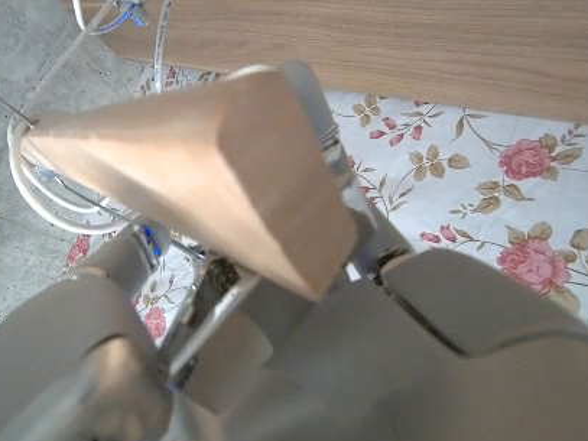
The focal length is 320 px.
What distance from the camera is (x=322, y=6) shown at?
0.410 m

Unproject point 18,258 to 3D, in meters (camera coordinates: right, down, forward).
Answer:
(-0.724, 0.091, 0.722)

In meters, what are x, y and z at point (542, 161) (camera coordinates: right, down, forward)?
(0.274, -0.062, 0.430)

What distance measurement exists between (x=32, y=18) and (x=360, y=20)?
74.3 cm

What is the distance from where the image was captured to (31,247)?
0.745 metres

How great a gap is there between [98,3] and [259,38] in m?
0.402

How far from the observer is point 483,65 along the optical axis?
403mm

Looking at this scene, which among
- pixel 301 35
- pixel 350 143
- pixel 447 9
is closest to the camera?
pixel 447 9

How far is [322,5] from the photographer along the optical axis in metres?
0.408

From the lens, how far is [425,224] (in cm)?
45.1

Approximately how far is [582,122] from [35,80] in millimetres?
984

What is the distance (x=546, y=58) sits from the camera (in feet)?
1.211

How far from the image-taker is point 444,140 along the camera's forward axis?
0.478 metres

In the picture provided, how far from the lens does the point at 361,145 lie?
0.521 m

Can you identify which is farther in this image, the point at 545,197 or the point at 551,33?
the point at 545,197

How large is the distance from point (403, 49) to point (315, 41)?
0.388ft

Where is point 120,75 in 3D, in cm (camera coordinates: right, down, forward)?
(-49.2, -37.8, 83.6)

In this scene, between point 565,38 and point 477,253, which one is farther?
point 477,253

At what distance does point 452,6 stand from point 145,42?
24.74 inches

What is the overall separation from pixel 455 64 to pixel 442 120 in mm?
84

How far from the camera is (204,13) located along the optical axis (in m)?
0.508

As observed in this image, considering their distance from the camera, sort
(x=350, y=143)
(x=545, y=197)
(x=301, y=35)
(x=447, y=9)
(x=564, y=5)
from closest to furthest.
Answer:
(x=564, y=5) < (x=447, y=9) < (x=545, y=197) < (x=301, y=35) < (x=350, y=143)

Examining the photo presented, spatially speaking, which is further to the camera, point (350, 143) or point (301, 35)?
point (350, 143)
